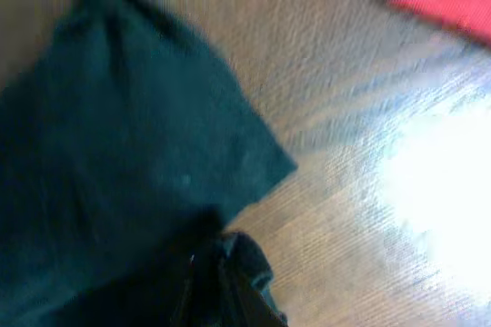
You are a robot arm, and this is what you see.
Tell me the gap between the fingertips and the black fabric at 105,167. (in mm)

73 millimetres.

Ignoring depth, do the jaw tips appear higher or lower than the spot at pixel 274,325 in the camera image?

Higher.

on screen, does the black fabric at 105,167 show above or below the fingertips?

Above.

